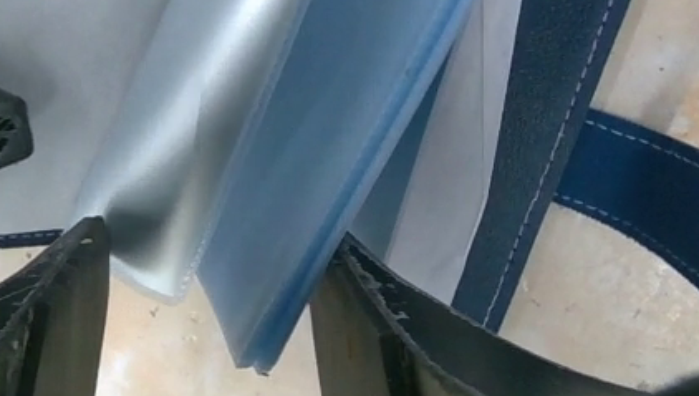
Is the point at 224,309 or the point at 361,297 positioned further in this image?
the point at 224,309

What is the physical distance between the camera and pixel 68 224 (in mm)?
151

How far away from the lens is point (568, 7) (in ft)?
0.48

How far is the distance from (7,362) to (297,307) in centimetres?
5.7

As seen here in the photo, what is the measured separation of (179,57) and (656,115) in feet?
0.32

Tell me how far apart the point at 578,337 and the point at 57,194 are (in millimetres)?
119

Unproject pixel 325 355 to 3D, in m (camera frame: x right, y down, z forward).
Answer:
(-0.005, 0.027, 0.128)

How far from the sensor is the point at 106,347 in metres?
0.20

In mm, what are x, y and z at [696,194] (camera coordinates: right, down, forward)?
(61, -1, 140)

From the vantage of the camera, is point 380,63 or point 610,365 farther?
point 610,365

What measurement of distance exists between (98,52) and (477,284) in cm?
9.5

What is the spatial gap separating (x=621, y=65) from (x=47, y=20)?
0.383 feet

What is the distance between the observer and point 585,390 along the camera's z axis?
7.2 cm

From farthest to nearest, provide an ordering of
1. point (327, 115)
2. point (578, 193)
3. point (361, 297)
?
point (578, 193) > point (327, 115) > point (361, 297)

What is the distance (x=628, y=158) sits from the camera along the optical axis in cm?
15.1

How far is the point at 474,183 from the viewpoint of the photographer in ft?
0.52

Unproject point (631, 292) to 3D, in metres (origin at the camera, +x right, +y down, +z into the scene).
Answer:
(0.059, 0.020, 0.168)

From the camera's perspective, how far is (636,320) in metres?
0.17

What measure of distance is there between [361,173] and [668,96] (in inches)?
2.94

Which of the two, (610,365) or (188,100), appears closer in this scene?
(188,100)

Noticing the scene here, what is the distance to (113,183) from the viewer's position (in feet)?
0.46

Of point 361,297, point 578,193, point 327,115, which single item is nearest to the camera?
point 361,297

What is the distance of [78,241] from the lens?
4.75 inches
